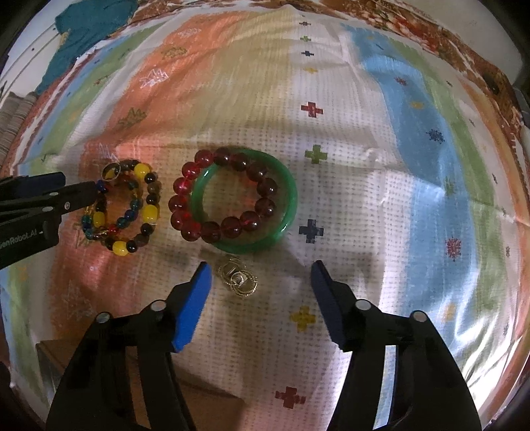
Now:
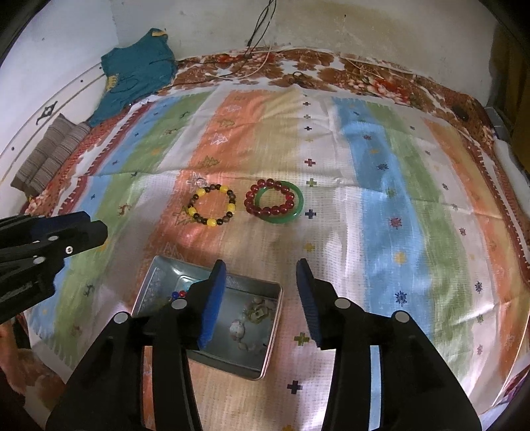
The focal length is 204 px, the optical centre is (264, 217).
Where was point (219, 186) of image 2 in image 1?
[134, 165]
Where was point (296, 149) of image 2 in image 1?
[286, 82]
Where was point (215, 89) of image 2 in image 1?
[174, 17]
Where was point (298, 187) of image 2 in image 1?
[287, 165]
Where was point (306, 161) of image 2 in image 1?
[306, 108]
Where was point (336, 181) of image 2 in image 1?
[367, 156]
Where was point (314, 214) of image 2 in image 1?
[319, 232]
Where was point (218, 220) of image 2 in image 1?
[128, 244]
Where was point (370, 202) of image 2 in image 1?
[423, 205]
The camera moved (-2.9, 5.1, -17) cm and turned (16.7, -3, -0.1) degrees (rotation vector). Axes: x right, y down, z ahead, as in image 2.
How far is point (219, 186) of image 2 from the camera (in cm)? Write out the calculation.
Same point in image 1: (134, 165)
Lens distortion: too large to triangulate
Depth ≈ 32.4 cm
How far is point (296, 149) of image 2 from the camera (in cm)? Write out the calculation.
Same point in image 1: (286, 82)
Lens distortion: too large to triangulate
Depth ≈ 36.6 cm
